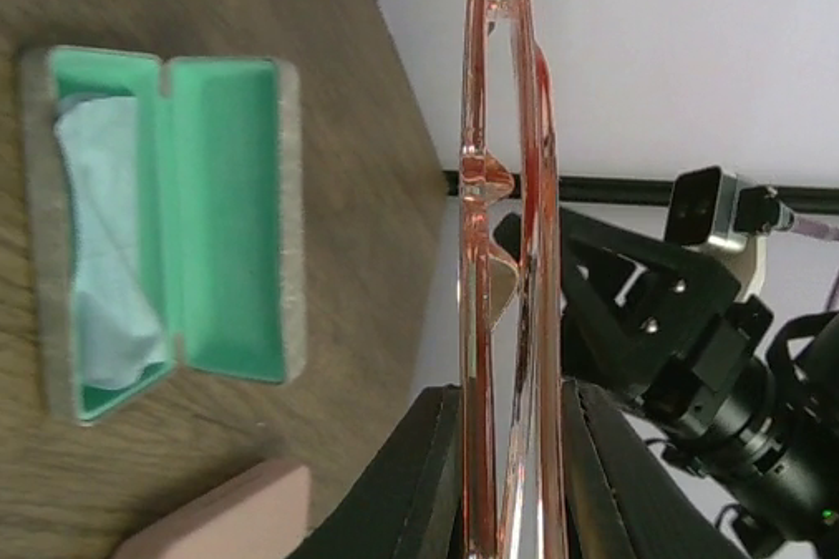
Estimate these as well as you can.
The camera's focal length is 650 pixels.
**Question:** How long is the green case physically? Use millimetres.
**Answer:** 154

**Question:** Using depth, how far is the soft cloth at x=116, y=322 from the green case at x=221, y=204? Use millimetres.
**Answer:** 69

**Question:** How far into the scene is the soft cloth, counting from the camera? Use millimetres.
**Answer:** 288

